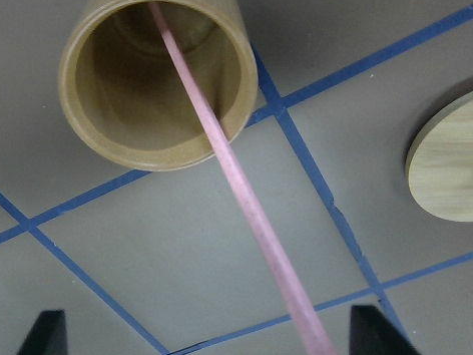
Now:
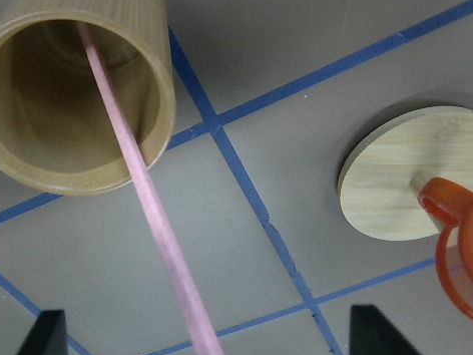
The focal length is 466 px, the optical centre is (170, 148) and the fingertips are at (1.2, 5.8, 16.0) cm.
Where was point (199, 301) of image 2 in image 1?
[288, 264]
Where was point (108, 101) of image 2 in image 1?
[187, 81]
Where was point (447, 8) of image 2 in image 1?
out of view
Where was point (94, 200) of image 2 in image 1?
[161, 185]
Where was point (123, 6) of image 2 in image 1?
out of view
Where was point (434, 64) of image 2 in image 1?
out of view
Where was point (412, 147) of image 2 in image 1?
out of view
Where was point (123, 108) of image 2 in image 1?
[201, 88]
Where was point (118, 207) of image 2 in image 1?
[184, 192]
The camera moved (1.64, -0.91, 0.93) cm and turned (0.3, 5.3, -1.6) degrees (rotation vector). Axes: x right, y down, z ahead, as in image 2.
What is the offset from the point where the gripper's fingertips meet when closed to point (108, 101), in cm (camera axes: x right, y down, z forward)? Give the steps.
Match in image 1: (187, 81)
Lens distortion: small
With the camera's turn undone = (187, 81) rotated by (-0.3, -5.3, 1.6) degrees = (146, 83)
Disparity in x = 146 − 108 = 38 px
Pixels from centre = 146 − 170 = -24 px
Depth = (focal length × move right − pixels from centre × move ahead) ÷ disparity = (466 × 1.64 − (-24) × 0.93) ÷ 38 = (764.24 − (-22.32)) ÷ 38 = 786.56 ÷ 38 = 20.7 cm
Right of the camera = (x − centre x) × depth ÷ focal length = (108 − 170) × 20.7 ÷ 466 = -2.8 cm
Down from the camera = (y − centre y) × depth ÷ focal length = (101 − 148) × 20.7 ÷ 466 = -2.1 cm
Offset = (right, down, depth) − fingertips = (-2.8, -2.1, 20.7) − (1.2, 5.8, 16.0) = (-4.0, -7.9, 4.7) cm
Is that point where the fingertips would close? no
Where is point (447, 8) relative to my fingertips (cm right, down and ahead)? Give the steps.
Match in image 1: out of view, so can't triangulate
Estimated depth ≈ 29.3 cm
Right of the camera = (x − centre x) × depth ÷ focal length = (447 − 170) × 29.3 ÷ 466 = 17.4 cm
Down from the camera = (y − centre y) × depth ÷ focal length = (8 − 148) × 29.3 ÷ 466 = -8.8 cm
Offset = (right, down, depth) − fingertips = (17.4, -8.8, 29.3) − (1.2, 5.8, 16.0) = (16.2, -14.6, 13.3) cm
Is that point where the fingertips would close? no
